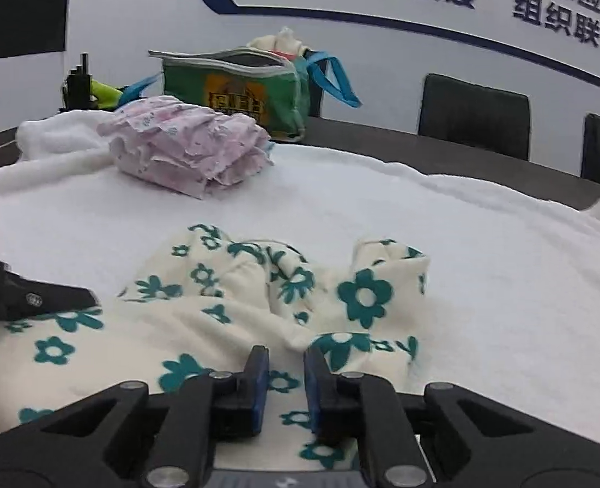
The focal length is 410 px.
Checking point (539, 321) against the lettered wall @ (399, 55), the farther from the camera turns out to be the lettered wall @ (399, 55).
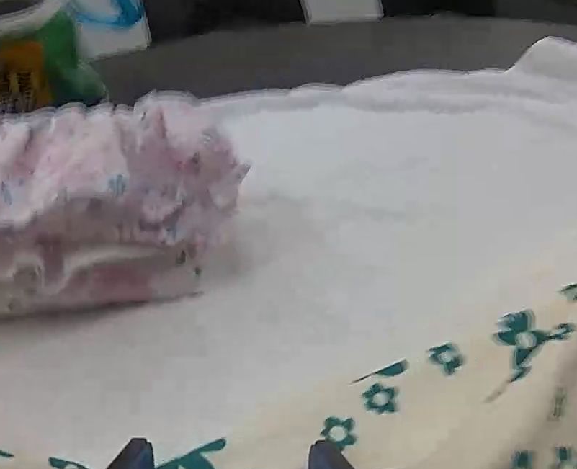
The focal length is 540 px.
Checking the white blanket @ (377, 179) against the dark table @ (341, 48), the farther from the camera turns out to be the dark table.
